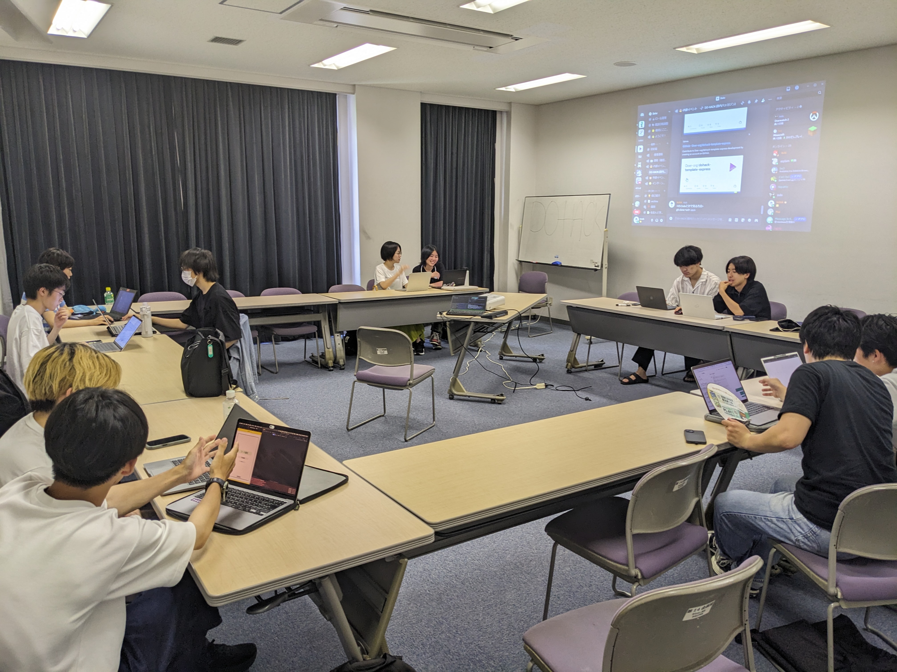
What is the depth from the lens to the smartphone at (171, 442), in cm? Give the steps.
Edges: (145, 446), (190, 437)
Actual size parallel to the image plane ≈ 17.5 cm
Apparent size = sqrt((190 - 145)^2 + (446 - 437)^2) = 46 px
Focal length ≈ 700 px
Distance from the camera = focal length * actual size / apparent size = 700 * 17.5 / 46 = 266.3 cm
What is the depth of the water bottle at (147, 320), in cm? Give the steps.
Edges: (145, 303), (147, 337)
Actual size parallel to the image plane ≈ 23.9 cm
Apparent size = sqrt((147 - 145)^2 + (337 - 303)^2) = 34 px
Distance from the camera = focal length * actual size / apparent size = 700 * 23.9 / 34 = 492.1 cm
